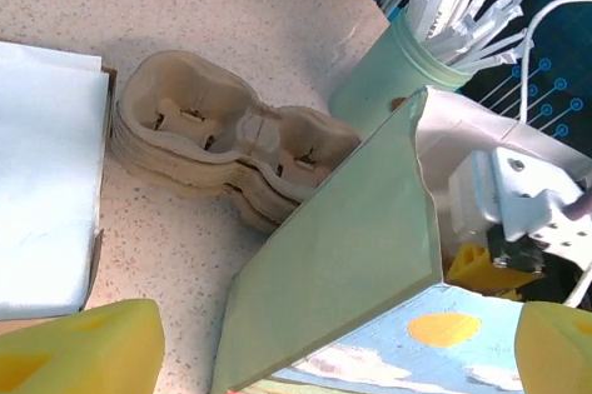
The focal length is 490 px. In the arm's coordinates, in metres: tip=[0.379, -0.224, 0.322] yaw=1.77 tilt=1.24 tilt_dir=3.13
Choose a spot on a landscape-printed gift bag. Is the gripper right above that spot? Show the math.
Landscape-printed gift bag: pixel (358, 260)
Spot straight below the gripper: below the picture
Error right in the picture ~ 0.066 m
Error up in the picture ~ 0.072 m
Picture right, in the arm's axes = (cos(yaw), sin(yaw)) = (cos(1.77), sin(1.77)) = (-0.198, 0.980)
Picture up, in the arm's axes = (-sin(yaw), cos(yaw)) = (-0.980, -0.198)
Move = error right * picture right + error up * picture up = 0.066 * (-0.198, 0.980) + 0.072 * (-0.980, -0.198) = (-0.084, 0.050) m
New position = tip + move = (0.379, -0.224) + (-0.084, 0.050) = (0.295, -0.174) m
Distance to move = sqrt((-0.084)**2 + 0.050**2) = 0.098 m
Lined up (within 0.02 m)? 0.098 >= 0.02, so no
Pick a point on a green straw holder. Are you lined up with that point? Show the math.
Green straw holder: pixel (394, 73)
Spot straight below the gripper: below the picture
Error right in the picture ~ 0.180 m
Error up in the picture ~ 0.366 m
Picture right, in the arm's axes = (cos(yaw), sin(yaw)) = (cos(1.77), sin(1.77)) = (-0.198, 0.980)
Picture up, in the arm's axes = (-sin(yaw), cos(yaw)) = (-0.980, -0.198)
Move = error right * picture right + error up * picture up = 0.180 * (-0.198, 0.980) + 0.366 * (-0.980, -0.198) = (-0.394, 0.104) m
New position = tip + move = (0.379, -0.224) + (-0.394, 0.104) = (-0.015, -0.120) m
Distance to move = sqrt((-0.394)**2 + 0.104**2) = 0.407 m
Lined up (within 0.02 m)? 0.407 >= 0.02, so no
